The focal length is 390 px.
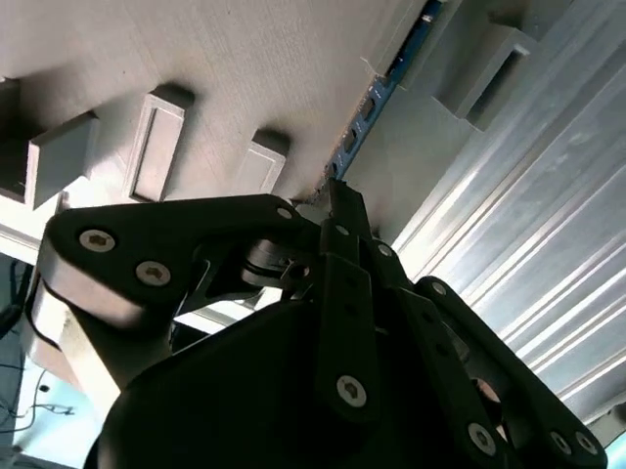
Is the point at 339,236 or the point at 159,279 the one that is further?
the point at 339,236

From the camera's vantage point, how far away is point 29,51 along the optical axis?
16.5 centimetres

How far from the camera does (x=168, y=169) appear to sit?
0.183m

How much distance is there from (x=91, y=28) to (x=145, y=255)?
132 mm

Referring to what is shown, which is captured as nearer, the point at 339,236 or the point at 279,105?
the point at 339,236

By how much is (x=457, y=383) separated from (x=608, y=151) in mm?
169

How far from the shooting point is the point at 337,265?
10.2 centimetres

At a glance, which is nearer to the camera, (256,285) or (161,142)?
(256,285)

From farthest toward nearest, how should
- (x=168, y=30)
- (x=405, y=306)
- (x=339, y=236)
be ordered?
(x=168, y=30)
(x=339, y=236)
(x=405, y=306)

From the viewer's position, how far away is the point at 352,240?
4.82 inches

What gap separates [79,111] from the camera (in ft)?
0.584

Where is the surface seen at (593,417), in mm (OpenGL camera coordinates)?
(217, -144, -296)

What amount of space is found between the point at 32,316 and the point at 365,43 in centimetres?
14.7

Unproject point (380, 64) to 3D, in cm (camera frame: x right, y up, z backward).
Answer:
(2.5, 6.1, -14.0)

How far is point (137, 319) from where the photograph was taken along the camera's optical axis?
0.071 meters

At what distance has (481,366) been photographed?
0.105 metres

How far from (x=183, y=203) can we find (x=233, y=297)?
0.102 feet

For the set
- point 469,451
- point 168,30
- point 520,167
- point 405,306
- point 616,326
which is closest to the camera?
point 469,451

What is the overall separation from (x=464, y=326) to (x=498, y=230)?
0.117 meters

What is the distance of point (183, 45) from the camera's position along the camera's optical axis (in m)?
0.161

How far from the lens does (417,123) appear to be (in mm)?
176

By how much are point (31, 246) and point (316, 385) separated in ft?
0.778

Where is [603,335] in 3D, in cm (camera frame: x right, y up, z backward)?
(19.0, -6.8, -24.9)
